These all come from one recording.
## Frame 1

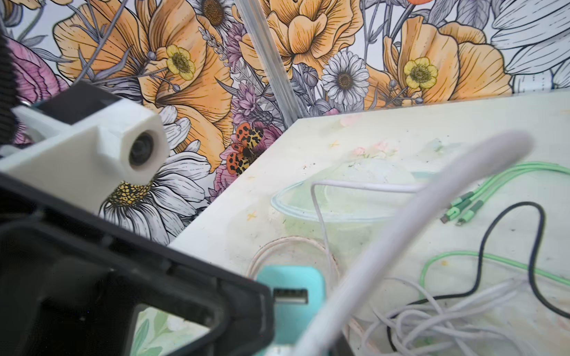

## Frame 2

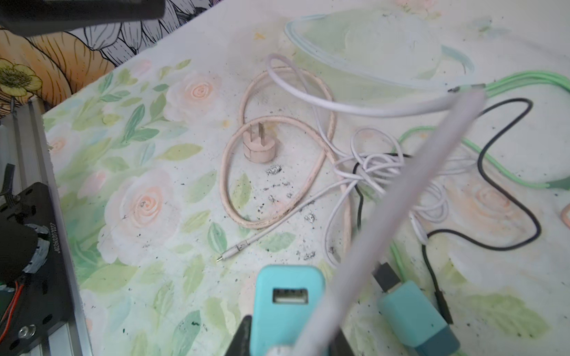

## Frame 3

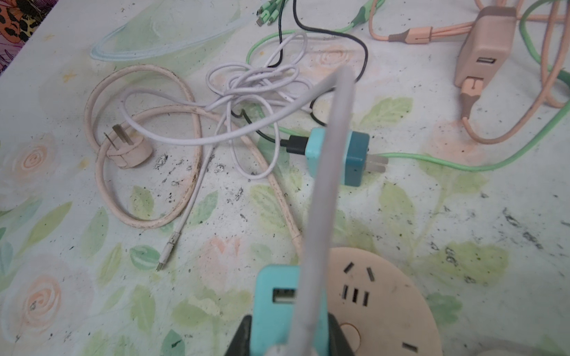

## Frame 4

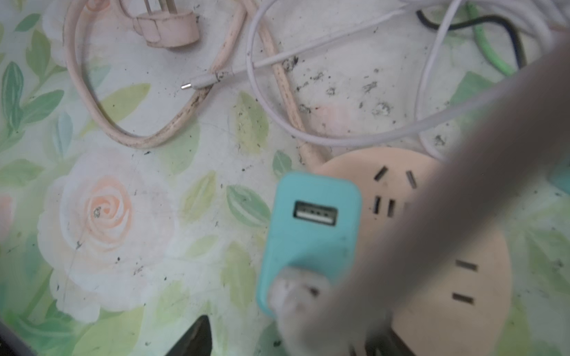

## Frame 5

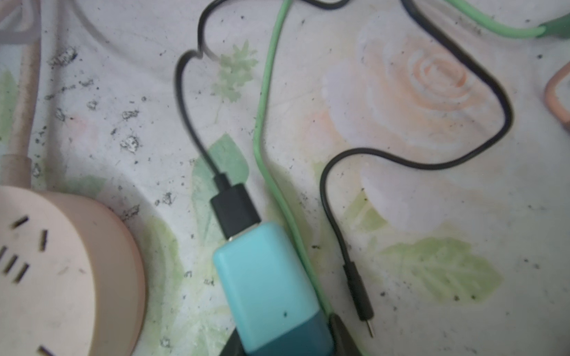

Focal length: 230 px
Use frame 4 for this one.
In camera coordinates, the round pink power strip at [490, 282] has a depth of 9.1 cm.
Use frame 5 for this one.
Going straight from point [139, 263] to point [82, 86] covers 10.5 cm.
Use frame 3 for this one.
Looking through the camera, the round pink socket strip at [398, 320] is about 12.9 cm away.
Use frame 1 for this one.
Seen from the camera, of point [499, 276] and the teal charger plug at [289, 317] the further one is point [499, 276].
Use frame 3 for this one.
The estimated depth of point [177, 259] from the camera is 20.2 cm.
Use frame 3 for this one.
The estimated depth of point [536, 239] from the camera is 15.6 cm.
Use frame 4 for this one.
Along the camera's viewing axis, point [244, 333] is 13.1 cm out.
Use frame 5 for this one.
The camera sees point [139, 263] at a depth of 11.3 cm.
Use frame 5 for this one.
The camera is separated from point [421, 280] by 10.5 cm.
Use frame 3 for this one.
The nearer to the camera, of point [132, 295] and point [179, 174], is point [132, 295].
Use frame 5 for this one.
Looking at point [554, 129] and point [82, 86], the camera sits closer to point [554, 129].
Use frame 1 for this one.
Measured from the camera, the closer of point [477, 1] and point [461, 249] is point [461, 249].
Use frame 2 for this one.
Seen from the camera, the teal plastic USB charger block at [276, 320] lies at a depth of 7.3 cm.
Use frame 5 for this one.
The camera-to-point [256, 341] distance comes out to 6.8 cm.
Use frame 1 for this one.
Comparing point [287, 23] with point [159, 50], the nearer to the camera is point [159, 50].
